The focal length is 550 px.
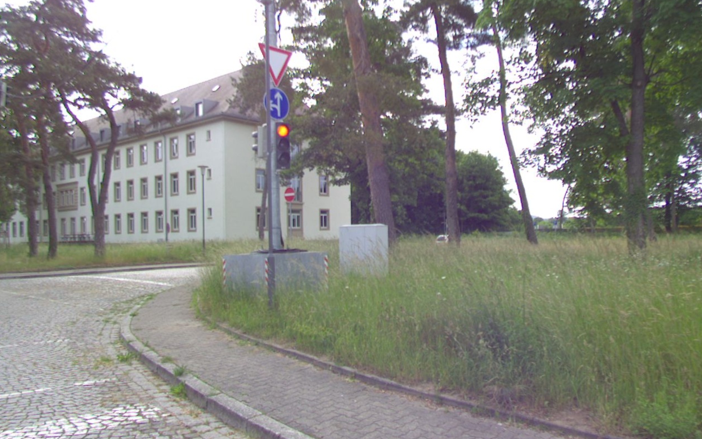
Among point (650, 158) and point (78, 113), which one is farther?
point (78, 113)

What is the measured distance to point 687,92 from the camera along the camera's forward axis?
16193mm

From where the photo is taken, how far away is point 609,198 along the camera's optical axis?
64.9 ft

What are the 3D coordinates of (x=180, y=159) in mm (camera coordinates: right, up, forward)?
(-16453, 5635, 54171)

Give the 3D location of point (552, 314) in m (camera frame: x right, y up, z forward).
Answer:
(2.04, -0.93, 5.53)

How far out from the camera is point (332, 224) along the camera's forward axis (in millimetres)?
59646

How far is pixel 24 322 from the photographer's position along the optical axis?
1058cm

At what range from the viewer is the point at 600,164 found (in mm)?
19774

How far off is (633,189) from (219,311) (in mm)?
13960

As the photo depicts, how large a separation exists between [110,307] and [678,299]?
12.0m

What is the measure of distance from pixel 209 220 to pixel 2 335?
4254cm

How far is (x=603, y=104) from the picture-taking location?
17.6m

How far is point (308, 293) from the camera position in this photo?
812cm

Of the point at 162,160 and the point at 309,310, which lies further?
the point at 162,160

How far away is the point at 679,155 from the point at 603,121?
276 centimetres

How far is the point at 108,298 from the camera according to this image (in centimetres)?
1551

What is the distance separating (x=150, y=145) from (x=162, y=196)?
18.7ft

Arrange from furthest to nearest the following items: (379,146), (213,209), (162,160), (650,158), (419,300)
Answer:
(162,160) → (213,209) → (650,158) → (379,146) → (419,300)

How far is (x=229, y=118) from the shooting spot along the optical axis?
49.6 metres

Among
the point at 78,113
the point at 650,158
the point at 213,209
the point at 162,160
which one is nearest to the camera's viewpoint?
the point at 650,158

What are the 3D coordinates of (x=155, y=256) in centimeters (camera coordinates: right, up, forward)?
(-1078, -200, 3099)

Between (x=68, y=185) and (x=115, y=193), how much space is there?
38.7ft

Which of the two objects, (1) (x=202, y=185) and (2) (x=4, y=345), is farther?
(1) (x=202, y=185)
